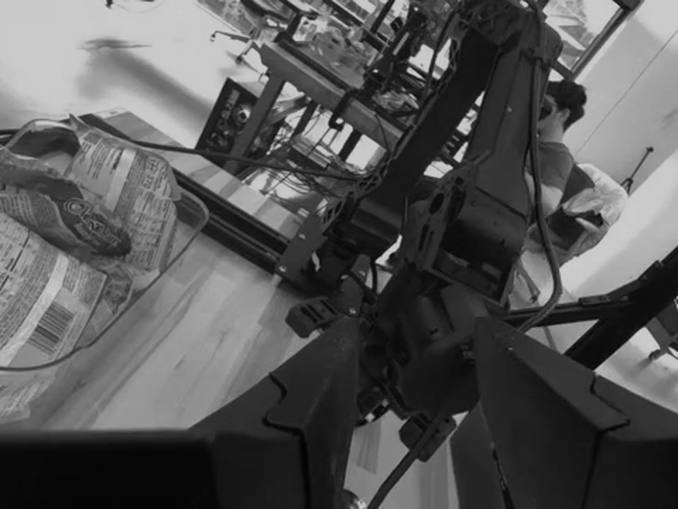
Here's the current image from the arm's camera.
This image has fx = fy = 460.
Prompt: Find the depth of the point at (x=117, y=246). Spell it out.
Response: four hundred seventeen millimetres

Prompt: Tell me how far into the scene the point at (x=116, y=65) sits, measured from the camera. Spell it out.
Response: three thousand eighty-three millimetres

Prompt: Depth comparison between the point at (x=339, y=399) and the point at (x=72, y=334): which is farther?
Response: the point at (x=72, y=334)

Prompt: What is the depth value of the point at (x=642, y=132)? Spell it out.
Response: three thousand six hundred eighty-seven millimetres

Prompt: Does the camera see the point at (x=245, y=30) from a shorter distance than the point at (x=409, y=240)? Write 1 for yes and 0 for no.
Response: 0

